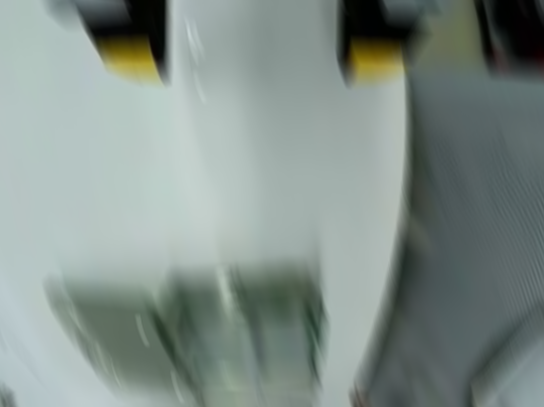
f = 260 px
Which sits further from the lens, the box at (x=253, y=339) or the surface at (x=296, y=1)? the box at (x=253, y=339)
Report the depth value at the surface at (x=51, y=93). 13.0 centimetres
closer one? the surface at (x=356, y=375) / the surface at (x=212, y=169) the surface at (x=212, y=169)
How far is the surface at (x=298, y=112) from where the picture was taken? 15.8 centimetres
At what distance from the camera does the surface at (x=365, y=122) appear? 16.5 centimetres
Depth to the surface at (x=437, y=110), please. 14.9 centimetres
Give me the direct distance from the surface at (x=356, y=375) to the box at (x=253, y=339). 20.1 centimetres
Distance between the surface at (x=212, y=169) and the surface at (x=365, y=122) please 10.7 centimetres
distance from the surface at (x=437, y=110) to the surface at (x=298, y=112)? 10.0 centimetres
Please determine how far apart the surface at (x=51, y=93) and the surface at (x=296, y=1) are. 18.5 centimetres
